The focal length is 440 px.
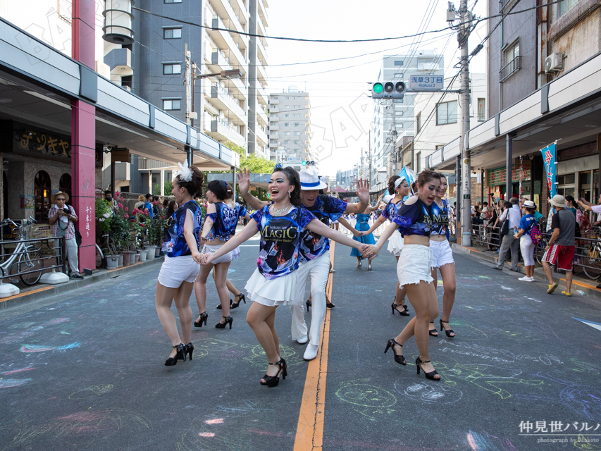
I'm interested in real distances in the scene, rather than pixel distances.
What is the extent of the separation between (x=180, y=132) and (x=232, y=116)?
90.9 ft

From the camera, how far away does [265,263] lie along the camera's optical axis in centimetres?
376

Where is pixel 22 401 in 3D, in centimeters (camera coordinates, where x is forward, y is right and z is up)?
(365, -226, -143)

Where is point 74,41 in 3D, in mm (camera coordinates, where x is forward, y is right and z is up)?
(9921, -5012, 4069)

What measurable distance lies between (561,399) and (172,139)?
14.3 metres

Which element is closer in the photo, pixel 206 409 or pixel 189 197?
pixel 206 409

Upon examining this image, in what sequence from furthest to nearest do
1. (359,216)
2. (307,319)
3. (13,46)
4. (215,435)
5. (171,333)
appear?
1. (359,216)
2. (13,46)
3. (307,319)
4. (171,333)
5. (215,435)

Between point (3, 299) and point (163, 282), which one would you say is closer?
point (163, 282)

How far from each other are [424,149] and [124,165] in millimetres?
23288

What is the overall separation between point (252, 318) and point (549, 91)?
10073 mm

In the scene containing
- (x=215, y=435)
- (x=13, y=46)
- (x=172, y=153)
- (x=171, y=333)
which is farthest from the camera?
(x=172, y=153)

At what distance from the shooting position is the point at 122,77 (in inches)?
1377

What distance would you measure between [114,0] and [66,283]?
8.98 meters

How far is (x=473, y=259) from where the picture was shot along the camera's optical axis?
14020 millimetres

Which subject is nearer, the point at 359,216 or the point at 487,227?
the point at 359,216

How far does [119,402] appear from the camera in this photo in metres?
3.57

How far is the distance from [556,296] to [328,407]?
644 cm

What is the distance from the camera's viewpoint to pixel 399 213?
441 cm

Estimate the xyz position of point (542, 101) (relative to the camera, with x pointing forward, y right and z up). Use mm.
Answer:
(10819, 5929, 3033)

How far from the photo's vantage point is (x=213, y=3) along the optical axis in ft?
121

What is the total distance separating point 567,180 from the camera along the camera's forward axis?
16.8 meters

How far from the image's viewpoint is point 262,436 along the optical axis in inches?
118

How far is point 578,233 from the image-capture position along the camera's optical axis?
33.8 ft
